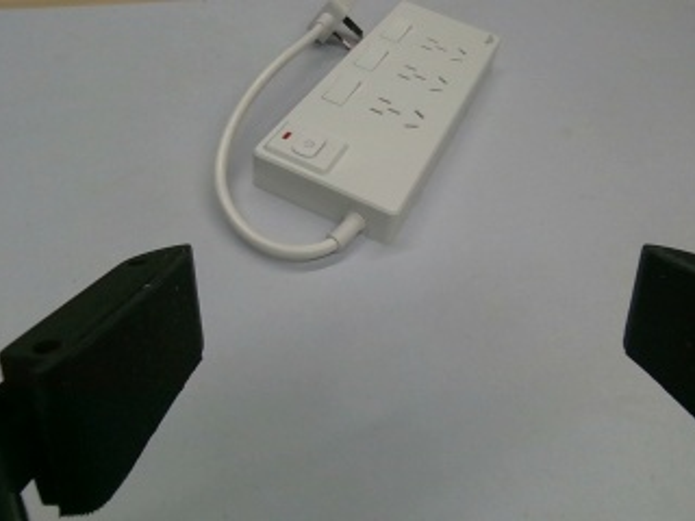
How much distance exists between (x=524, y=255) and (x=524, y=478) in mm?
121

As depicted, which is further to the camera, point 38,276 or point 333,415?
point 38,276

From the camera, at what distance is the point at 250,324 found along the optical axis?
0.221m

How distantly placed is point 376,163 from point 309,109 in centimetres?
5.6

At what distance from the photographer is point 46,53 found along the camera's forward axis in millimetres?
322

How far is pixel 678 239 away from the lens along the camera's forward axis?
11.04 inches

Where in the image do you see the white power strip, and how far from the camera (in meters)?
(376,120), 0.281 meters

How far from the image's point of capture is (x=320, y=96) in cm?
28.8

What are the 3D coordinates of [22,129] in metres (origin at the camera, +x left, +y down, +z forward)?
(0.183, -0.074, 0.279)

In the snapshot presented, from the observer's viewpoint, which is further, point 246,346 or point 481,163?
point 481,163

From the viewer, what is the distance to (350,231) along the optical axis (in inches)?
9.66

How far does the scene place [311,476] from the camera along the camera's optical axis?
0.607ft

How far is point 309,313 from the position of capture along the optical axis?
8.95 inches

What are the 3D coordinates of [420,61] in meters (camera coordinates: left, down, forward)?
(-0.051, -0.137, 0.323)

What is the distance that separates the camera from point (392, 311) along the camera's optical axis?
232 mm

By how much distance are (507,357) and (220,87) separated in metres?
0.249

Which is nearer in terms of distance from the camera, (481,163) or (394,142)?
(394,142)

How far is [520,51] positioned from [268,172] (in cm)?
27.0
